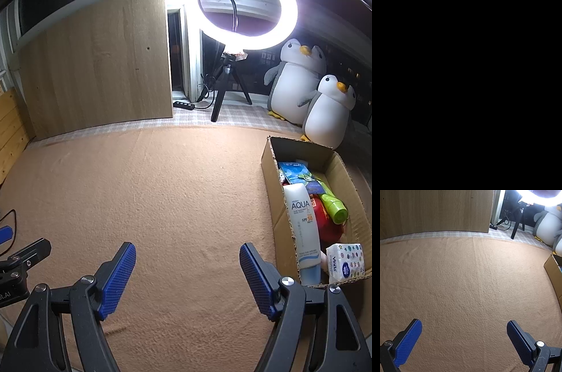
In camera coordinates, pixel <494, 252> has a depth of 15 in.
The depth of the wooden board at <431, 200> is 13 in.
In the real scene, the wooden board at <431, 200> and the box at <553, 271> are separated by 21 in, point to point.
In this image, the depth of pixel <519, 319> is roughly 9 in.
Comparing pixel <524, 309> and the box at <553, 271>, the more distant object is the box at <553, 271>.
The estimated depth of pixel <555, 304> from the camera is 11 in.
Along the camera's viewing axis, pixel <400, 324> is 8 in out.
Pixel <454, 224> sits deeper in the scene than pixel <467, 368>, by 10 in.
